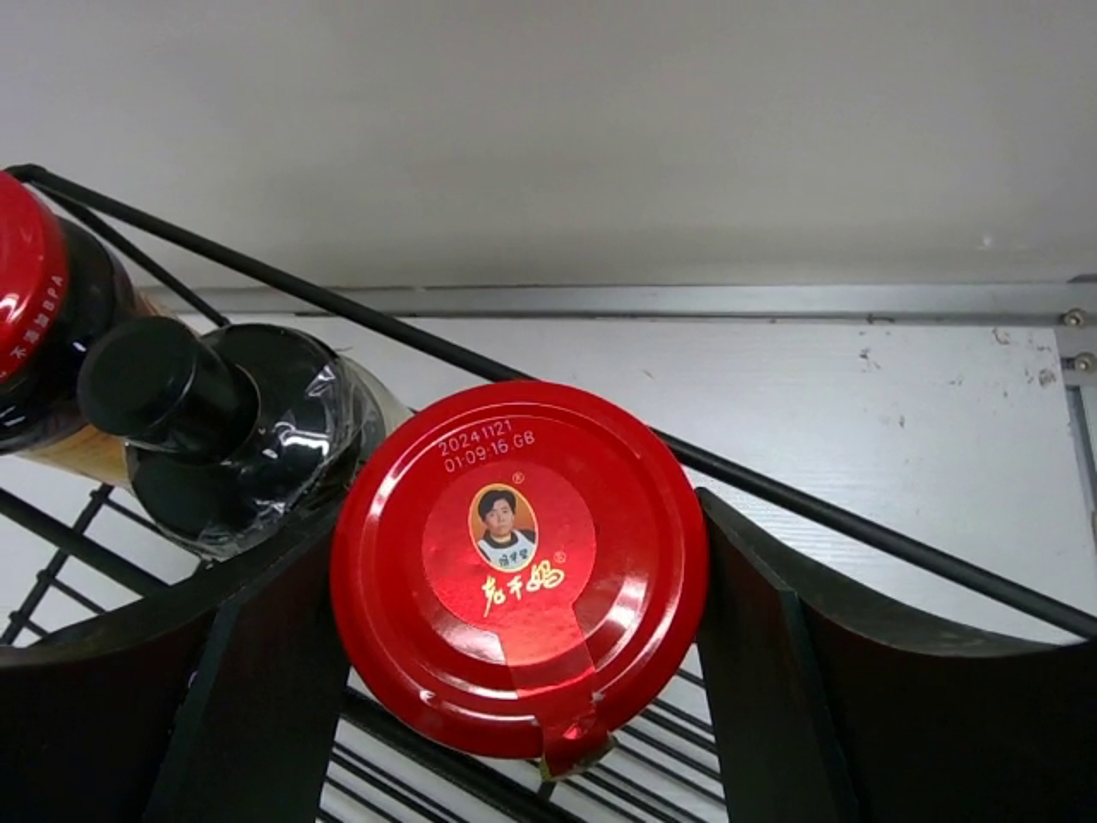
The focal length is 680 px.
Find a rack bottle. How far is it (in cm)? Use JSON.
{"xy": [223, 429], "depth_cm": 13.9}
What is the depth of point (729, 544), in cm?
10.8
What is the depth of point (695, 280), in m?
0.445
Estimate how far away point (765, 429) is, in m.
0.402
